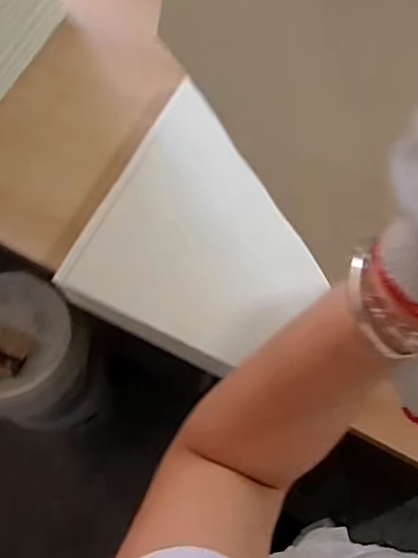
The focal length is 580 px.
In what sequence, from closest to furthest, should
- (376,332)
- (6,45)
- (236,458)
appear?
(376,332)
(236,458)
(6,45)

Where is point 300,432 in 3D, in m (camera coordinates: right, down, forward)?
(0.053, 0.090, 0.337)

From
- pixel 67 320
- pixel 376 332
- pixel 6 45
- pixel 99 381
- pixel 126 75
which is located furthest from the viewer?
pixel 99 381

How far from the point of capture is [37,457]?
137.0 cm

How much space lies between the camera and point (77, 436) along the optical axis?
4.515 ft

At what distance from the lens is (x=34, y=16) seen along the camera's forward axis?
33.44 inches

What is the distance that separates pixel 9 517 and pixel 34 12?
3.618 ft

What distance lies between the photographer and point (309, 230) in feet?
1.419

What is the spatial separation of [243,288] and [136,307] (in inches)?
4.87

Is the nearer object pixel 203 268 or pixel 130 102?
pixel 203 268

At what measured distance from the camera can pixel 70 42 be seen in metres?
0.896

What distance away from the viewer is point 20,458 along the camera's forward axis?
1.381 metres

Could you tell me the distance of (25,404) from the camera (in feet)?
3.538

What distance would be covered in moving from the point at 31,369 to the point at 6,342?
67mm

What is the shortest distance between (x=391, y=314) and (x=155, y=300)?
1.347 ft

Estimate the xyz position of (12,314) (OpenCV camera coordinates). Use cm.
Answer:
(-37.4, 6.9, 110.6)

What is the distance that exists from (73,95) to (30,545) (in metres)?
1.021

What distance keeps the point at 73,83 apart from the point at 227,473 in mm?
742

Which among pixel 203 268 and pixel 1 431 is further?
pixel 1 431

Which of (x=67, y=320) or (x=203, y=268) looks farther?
(x=67, y=320)

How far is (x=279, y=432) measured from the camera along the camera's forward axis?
336mm

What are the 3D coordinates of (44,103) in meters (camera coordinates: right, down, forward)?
(-0.248, -0.261, 0.895)

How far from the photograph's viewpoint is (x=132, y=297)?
0.654m
